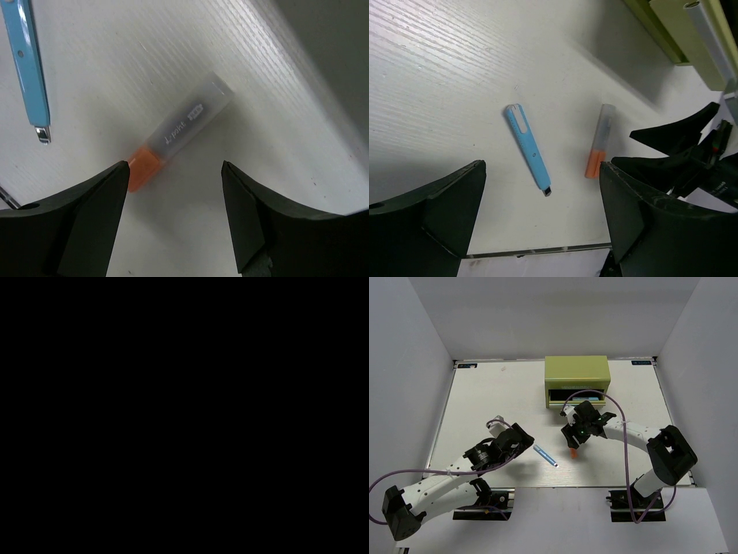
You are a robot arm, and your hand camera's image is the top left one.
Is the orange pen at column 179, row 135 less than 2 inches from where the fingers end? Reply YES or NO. YES
